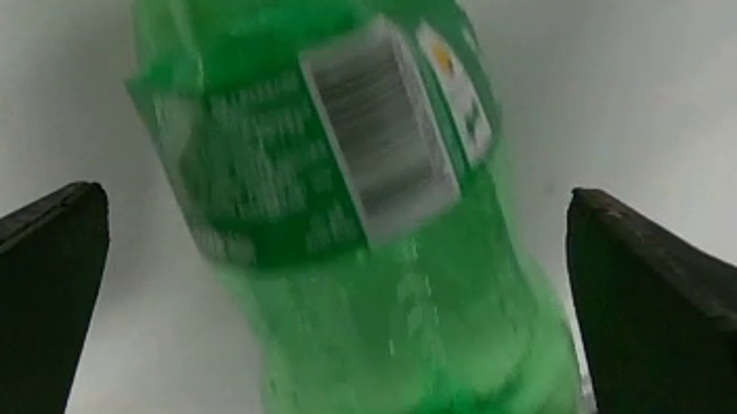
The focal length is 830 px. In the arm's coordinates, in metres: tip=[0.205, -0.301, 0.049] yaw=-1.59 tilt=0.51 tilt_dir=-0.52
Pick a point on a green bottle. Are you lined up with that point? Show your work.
Green bottle: pixel (309, 89)
Going straight down, the gripper lands at: (332, 205)
Gap right in the image ~ -0.008 m
Gap up in the image ~ 0.033 m
Image right, in the arm's axes = (cos(yaw), sin(yaw)) = (cos(-1.59), sin(-1.59)) = (-0.019, -1.000)
Image up, in the arm's axes = (-sin(yaw), cos(yaw)) = (1.000, -0.019)
Move = gap right * image right + gap up * image up = -0.008 * (-0.019, -1.000) + 0.033 * (1.000, -0.019) = (0.033, 0.007) m
New position = tip + move = (0.205, -0.301) + (0.033, 0.007) = (0.238, -0.294) m
Distance to move = sqrt(0.033**2 + 0.007**2) = 0.034 m
Lined up (within 0.02 m)? 0.034 >= 0.02, so no
